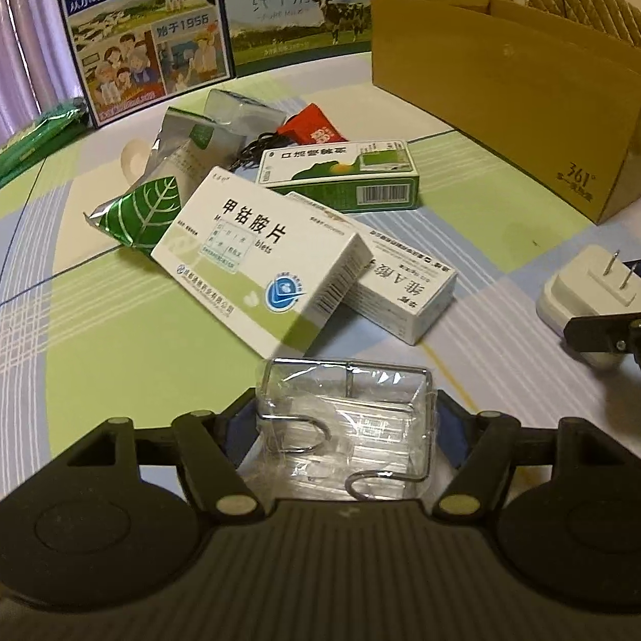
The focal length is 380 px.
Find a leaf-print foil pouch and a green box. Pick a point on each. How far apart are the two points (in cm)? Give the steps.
Leaf-print foil pouch: at (191, 144), depth ≈ 25.9 cm
Green box: at (350, 176), depth ≈ 24.9 cm
Offset in the image plane ≈ 12.8 cm
Depth offset = 25.9 - 24.9 = 1.0 cm
Total distance = sqrt(offset in the image plane^2 + depth offset^2) = sqrt(12.8^2 + 1.0^2) = 12.8 cm
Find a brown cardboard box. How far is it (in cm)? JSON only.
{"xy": [565, 100], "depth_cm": 22.3}
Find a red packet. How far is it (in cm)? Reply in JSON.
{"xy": [307, 128], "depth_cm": 30.1}
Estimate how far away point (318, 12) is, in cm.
46.0
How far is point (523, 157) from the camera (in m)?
0.292
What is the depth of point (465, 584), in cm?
4.1
